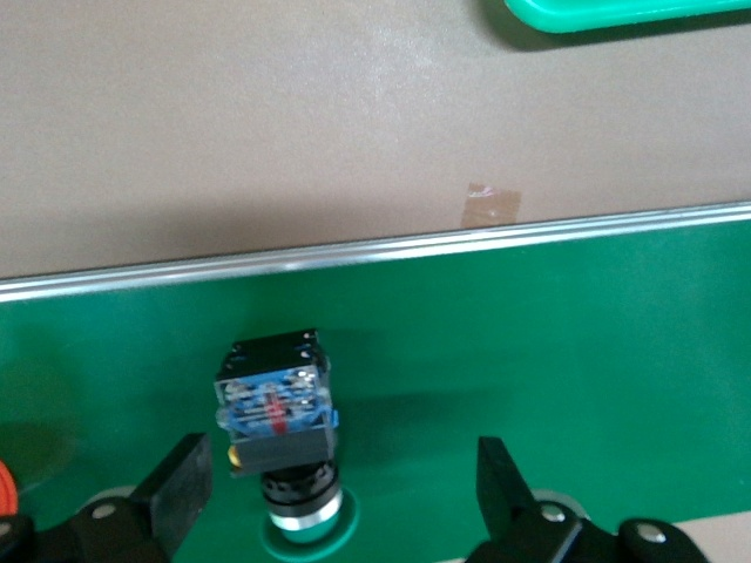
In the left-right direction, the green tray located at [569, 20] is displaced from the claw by 9.3cm to the right.
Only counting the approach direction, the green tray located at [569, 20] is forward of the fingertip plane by 4.7cm.
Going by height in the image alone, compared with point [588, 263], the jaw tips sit lower.
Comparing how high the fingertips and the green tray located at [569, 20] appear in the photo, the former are lower.
